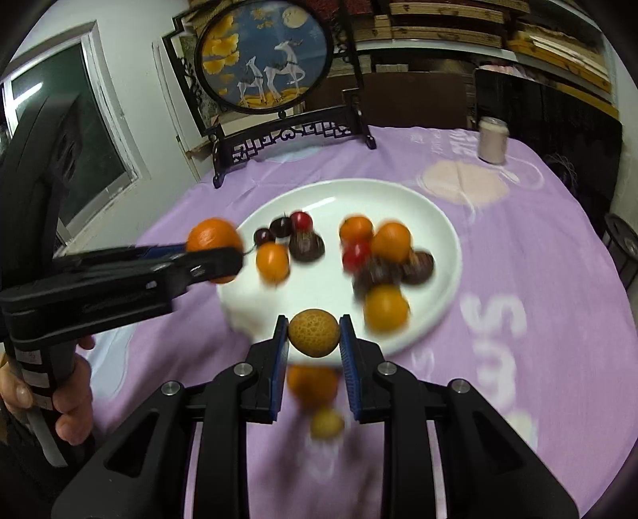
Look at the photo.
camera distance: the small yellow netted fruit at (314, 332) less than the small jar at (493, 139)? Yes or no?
Yes.

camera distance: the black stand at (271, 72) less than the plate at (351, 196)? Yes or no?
No.

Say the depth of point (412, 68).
The depth is 84 centimetres.

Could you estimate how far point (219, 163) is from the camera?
I'd say 53 centimetres.

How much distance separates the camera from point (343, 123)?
Its depth is about 53 centimetres.

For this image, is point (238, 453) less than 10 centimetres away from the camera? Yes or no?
Yes.

